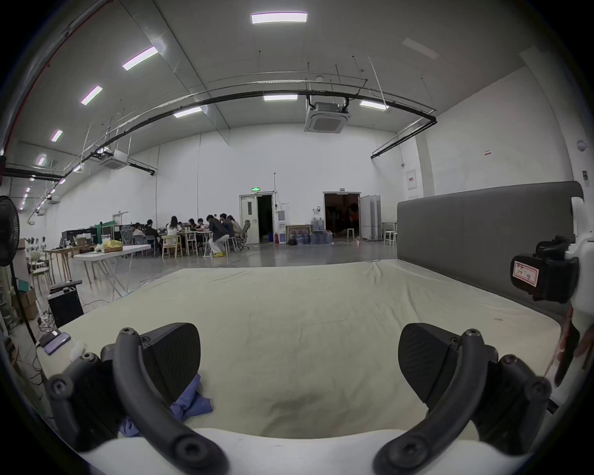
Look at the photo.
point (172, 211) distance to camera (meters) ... 6.69
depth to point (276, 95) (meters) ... 3.06
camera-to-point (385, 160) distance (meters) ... 7.17
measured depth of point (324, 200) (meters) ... 7.19
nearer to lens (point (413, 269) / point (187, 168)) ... point (413, 269)
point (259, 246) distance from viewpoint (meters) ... 6.71
